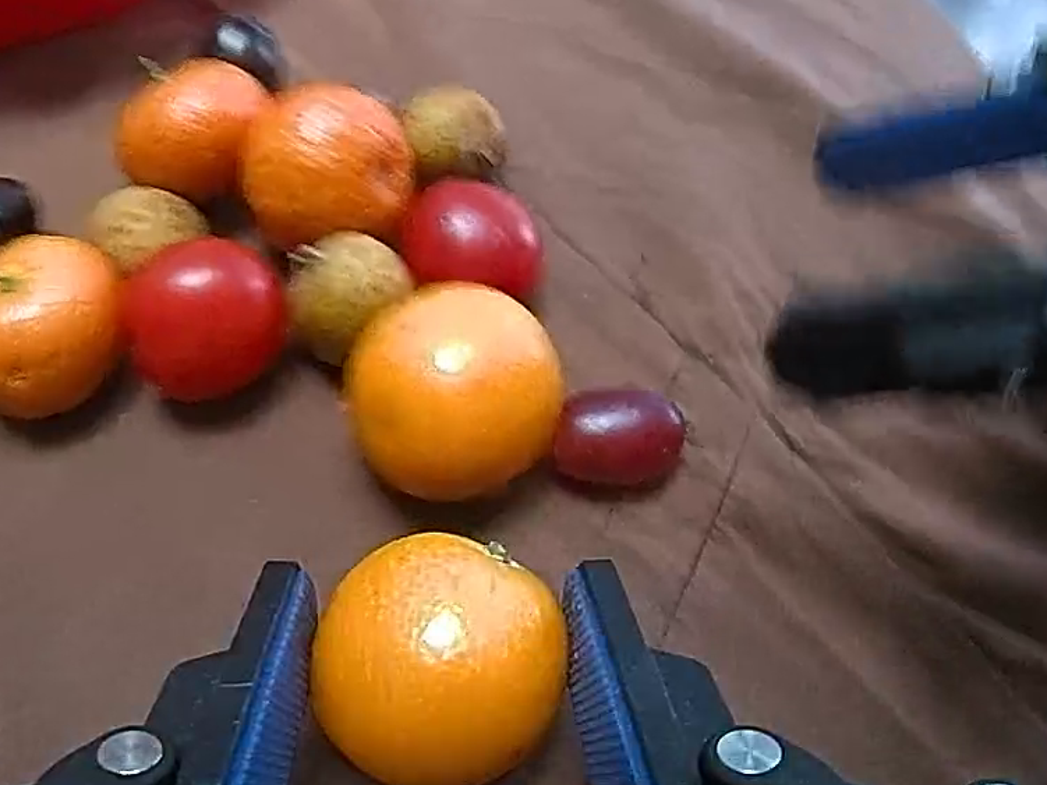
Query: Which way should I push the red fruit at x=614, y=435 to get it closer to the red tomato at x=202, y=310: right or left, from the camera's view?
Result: Left.
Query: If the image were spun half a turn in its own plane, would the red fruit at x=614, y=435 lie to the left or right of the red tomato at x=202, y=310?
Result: Left.
